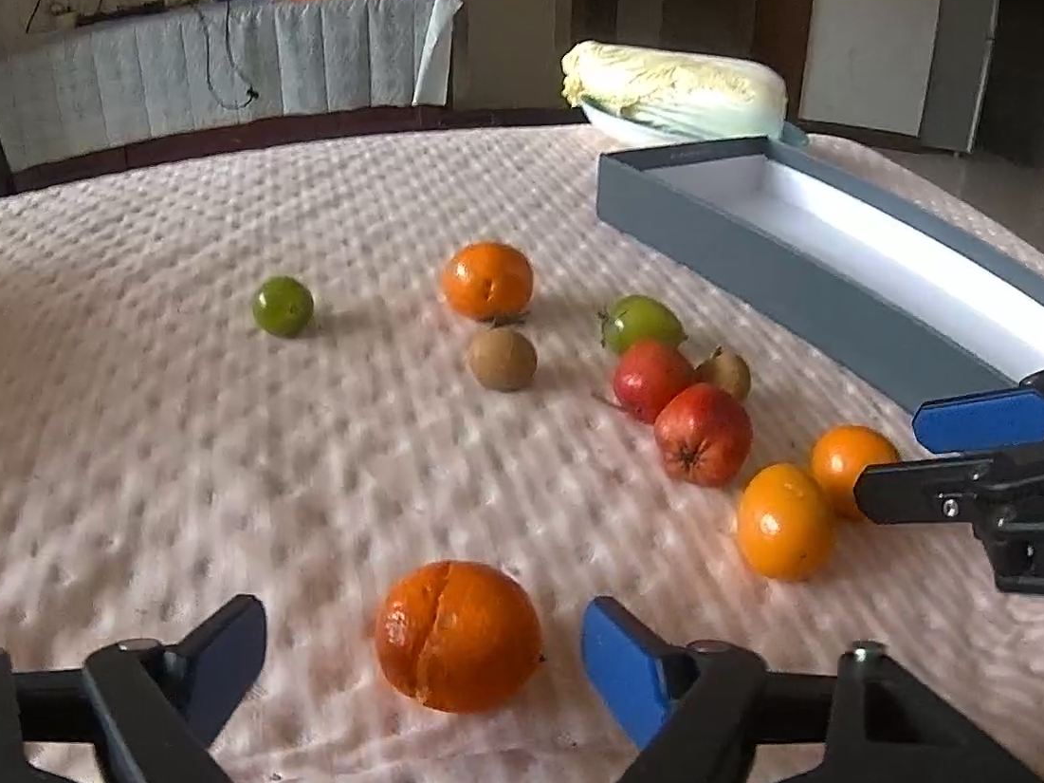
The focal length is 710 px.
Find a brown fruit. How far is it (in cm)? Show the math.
Location: (503, 361)
Edge pixels: (477, 335), (527, 385)
Apparent size = √((527 − 477)² + (385 − 335)²) = 71 px
Physical size ≈ 2.8 cm
Depth = focal length × physical size ÷ apparent size = 710 × 2.8 ÷ 71 = 28.0 cm
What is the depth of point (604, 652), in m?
0.13
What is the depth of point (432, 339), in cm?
31.1
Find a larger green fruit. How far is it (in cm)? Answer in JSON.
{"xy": [635, 318], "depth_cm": 28.4}
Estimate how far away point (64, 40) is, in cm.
140.2
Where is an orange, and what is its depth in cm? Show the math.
Location: (456, 630)
Edge pixels: (375, 636), (540, 636)
Apparent size = 540 − 375 = 165 px
Physical size ≈ 4.0 cm
Depth = focal length × physical size ÷ apparent size = 710 × 4.0 ÷ 165 = 17.2 cm
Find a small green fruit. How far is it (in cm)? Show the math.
Location: (283, 305)
Edge pixels: (266, 332), (300, 281)
Apparent size = √((300 − 266)² + (332 − 281)²) = 61 px
Physical size ≈ 2.7 cm
Depth = focal length × physical size ÷ apparent size = 710 × 2.7 ÷ 61 = 31.4 cm
